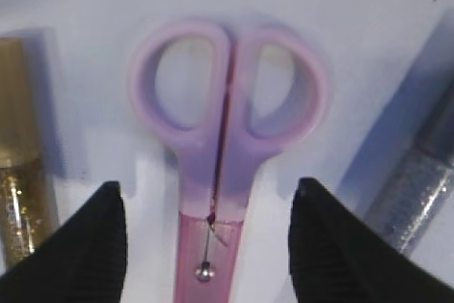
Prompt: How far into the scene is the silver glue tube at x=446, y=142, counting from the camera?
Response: 0.122 m.

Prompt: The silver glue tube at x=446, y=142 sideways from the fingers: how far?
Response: Right by 0.062 m.

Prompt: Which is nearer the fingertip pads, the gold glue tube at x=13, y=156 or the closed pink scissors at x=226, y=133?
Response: The closed pink scissors.

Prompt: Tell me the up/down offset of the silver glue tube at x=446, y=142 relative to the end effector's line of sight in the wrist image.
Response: Up by 0.012 m.

